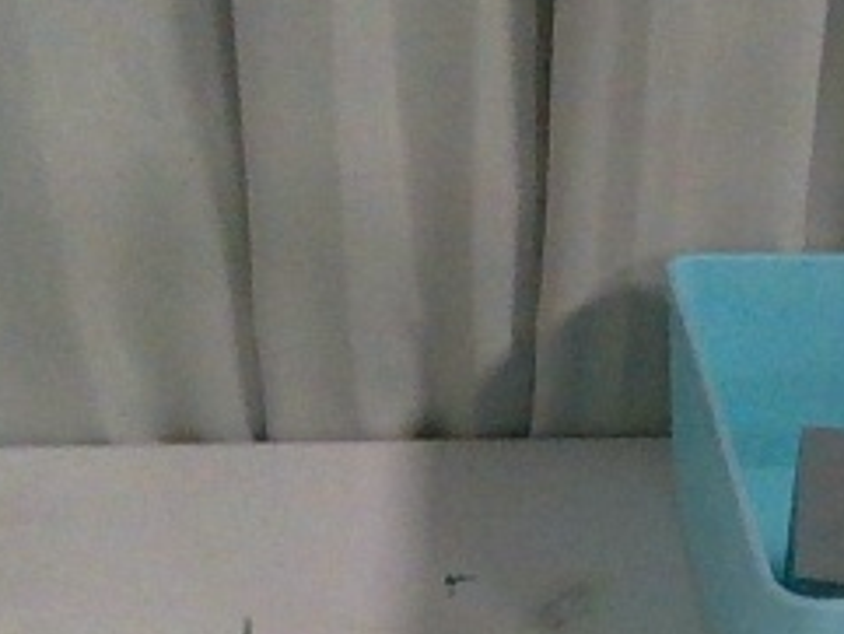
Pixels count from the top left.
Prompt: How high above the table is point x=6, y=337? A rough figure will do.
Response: Approximately 6 cm.

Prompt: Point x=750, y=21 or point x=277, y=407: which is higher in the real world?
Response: Point x=750, y=21.

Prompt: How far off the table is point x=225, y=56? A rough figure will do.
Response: Approximately 18 cm.

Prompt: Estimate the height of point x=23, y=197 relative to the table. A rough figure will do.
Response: Approximately 13 cm.

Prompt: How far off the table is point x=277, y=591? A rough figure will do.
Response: Approximately 0 cm.

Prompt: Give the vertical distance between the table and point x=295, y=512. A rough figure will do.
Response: Approximately 0 cm.

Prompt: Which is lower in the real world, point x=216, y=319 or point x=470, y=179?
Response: Point x=216, y=319.

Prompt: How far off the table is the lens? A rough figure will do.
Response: Approximately 33 cm.

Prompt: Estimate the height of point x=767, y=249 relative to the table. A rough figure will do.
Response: Approximately 9 cm.

